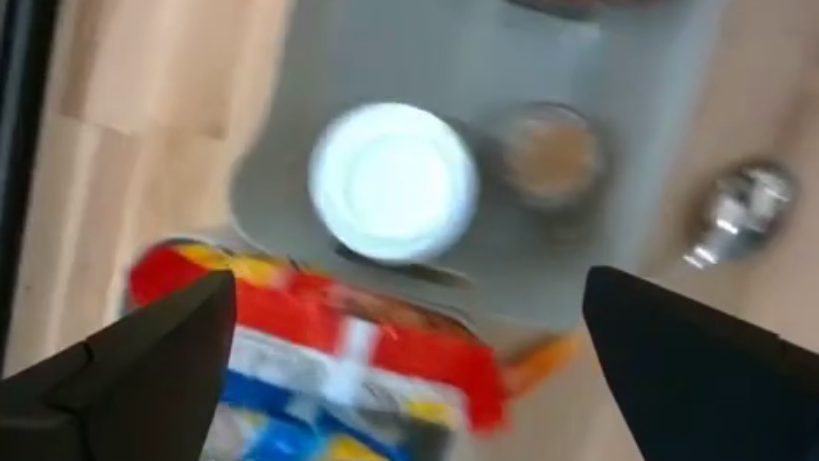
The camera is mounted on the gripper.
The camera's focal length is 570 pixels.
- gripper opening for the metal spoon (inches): 1.3
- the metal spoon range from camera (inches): 9.5
